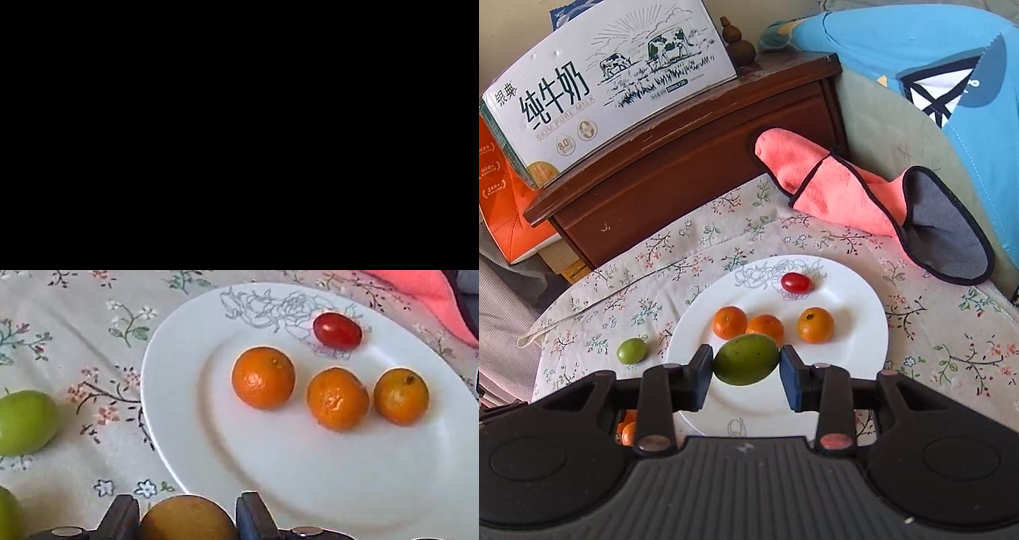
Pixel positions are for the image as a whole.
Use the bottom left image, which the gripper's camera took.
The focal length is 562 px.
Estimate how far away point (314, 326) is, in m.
0.339
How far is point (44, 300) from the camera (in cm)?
32.9
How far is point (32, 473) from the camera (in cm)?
24.7
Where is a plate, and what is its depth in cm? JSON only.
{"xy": [342, 499], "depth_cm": 26.3}
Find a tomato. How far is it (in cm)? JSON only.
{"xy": [337, 330], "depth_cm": 33.4}
